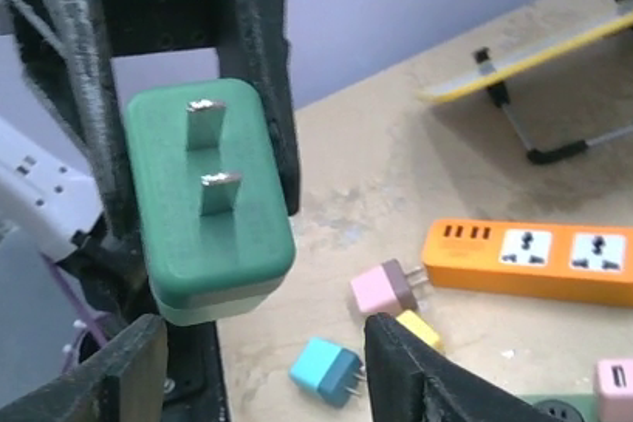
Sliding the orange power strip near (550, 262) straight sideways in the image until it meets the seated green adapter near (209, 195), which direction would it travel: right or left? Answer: left
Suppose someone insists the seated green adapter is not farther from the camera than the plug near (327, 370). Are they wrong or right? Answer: right
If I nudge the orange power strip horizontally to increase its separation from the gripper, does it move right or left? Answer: right
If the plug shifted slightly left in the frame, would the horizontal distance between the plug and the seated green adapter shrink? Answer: yes
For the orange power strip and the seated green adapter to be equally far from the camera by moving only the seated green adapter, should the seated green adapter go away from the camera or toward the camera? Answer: away from the camera
